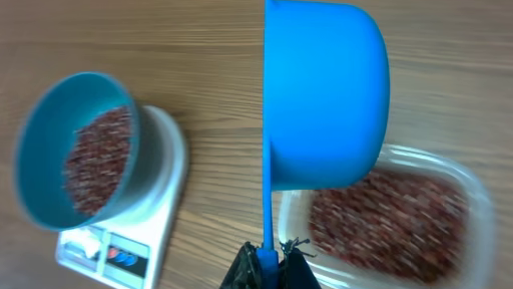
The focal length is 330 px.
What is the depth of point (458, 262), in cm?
25.8
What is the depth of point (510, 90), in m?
0.313
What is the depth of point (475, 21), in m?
0.337
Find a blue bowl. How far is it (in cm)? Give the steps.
Position in the image: (87, 94)
Edge pixels: (70, 228), (87, 72)
Span in pixels = √((87 − 70)² + (228 − 72)²) = 157 px
True span ≈ 16.8 cm
Distance from the camera = focal length × true span / span in pixels = 330 × 16.8 / 157 = 35.3 cm
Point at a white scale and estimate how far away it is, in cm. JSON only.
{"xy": [112, 250], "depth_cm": 39.3}
